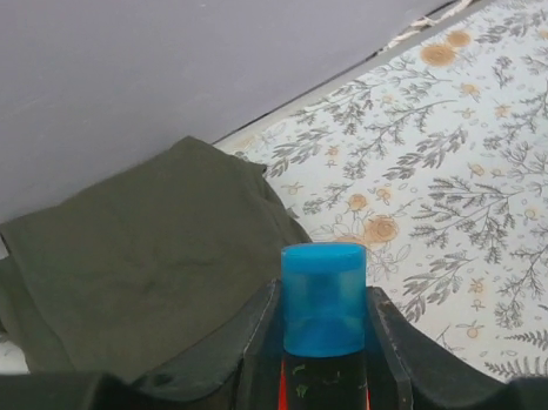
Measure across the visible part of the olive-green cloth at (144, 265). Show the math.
Actual span: about 24.2 cm
Edges: (5, 331), (280, 201)
Apparent span = sqrt((280 - 5)^2 + (331 - 201)^2) = 304 px
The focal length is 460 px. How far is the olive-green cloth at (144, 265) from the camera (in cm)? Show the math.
Depth = focal length * actual span / apparent span = 460 * 24.2 / 304 = 36.6 cm
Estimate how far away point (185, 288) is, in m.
0.383
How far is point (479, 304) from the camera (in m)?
0.391
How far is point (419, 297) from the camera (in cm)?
39.8
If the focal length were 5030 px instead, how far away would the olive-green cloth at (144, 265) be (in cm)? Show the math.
Depth = focal length * actual span / apparent span = 5030 * 24.2 / 304 = 400.4 cm
